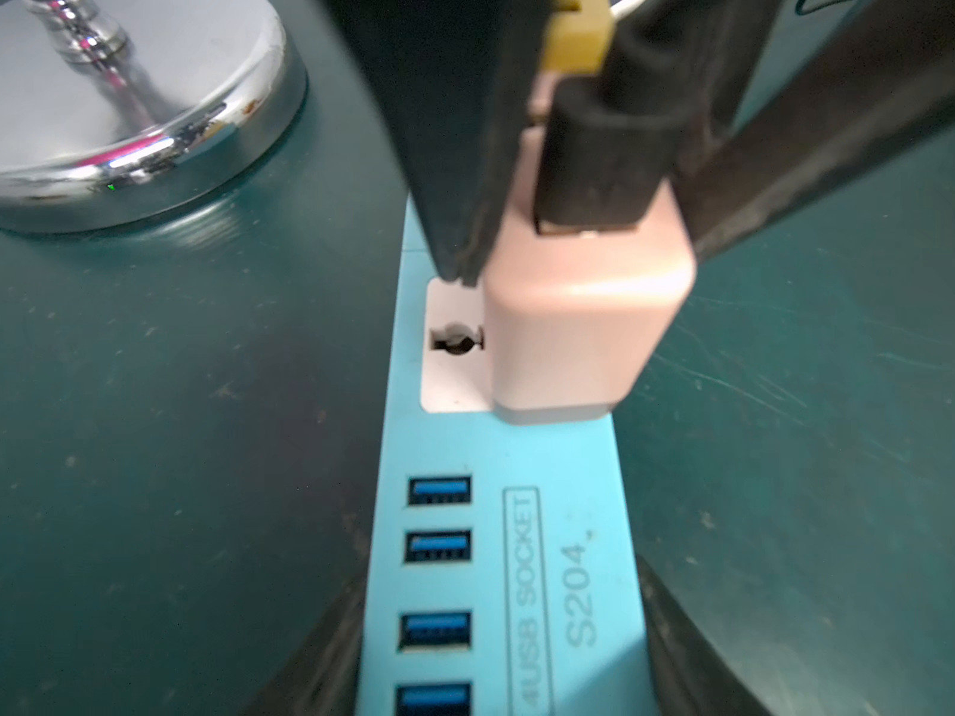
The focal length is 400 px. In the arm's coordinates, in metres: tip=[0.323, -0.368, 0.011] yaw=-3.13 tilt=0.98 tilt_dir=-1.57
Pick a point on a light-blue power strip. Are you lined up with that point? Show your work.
Light-blue power strip: at (565, 509)
Spot straight below the gripper: (508, 577)
Gap right in the picture ≈ 0.011 m
Gap up in the picture ≈ 0.010 m
Picture right, in the arm's axes = (cos(yaw), sin(yaw)) = (cos(-3.13), sin(-3.13)) = (-1.000, -0.012)
Picture up, in the arm's axes = (-sin(yaw), cos(yaw)) = (0.012, -1.000)
Move = gap right · picture right + gap up · picture up = 0.011 · (-1.000, -0.012) + 0.010 · (0.012, -1.000) = (-0.011, -0.010) m
New position = tip + move = (0.323, -0.368) + (-0.011, -0.010) = (0.312, -0.378) m
Length of the move = √((-0.011)² + (-0.010)²) = 0.015 m
Lined up (within 0.02 m)? 0.015 < 0.02, so yes
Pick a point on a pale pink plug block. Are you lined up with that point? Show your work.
Pale pink plug block: at (579, 335)
Spot straight below the gripper: (508, 577)
Gap right in the picture ≈ 0.010 m
Gap up in the picture ≈ 0.028 m
Picture right, in the arm's axes = (cos(yaw), sin(yaw)) = (cos(-3.13), sin(-3.13)) = (-1.000, -0.012)
Picture up, in the arm's axes = (-sin(yaw), cos(yaw)) = (0.012, -1.000)
Move = gap right · picture right + gap up · picture up = 0.010 · (-1.000, -0.012) + 0.028 · (0.012, -1.000) = (-0.010, -0.028) m
New position = tip + move = (0.323, -0.368) + (-0.010, -0.028) = (0.313, -0.396) m
Length of the move = √((-0.010)² + (-0.028)²) = 0.030 m
Lined up (within 0.02 m)? 0.030 ≥ 0.02, so no
